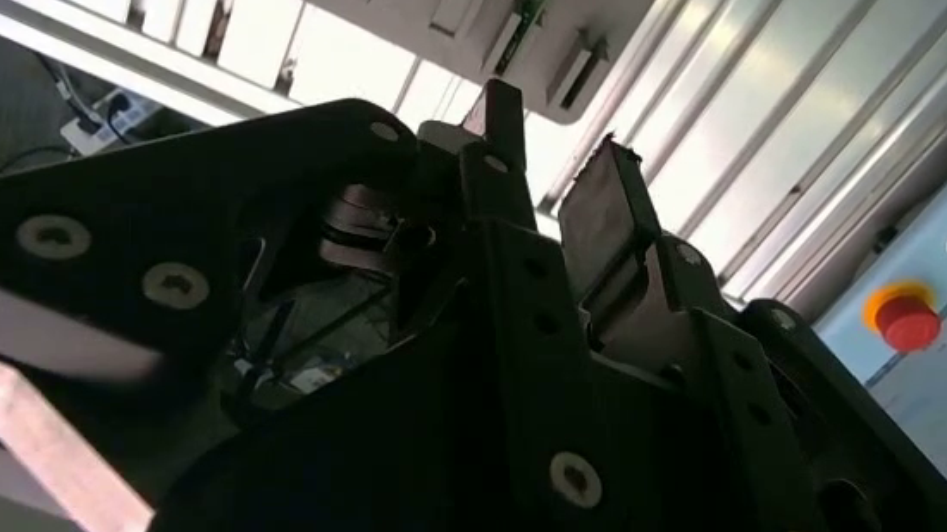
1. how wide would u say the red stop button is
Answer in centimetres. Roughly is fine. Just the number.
3
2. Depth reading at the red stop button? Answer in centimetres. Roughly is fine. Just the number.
35
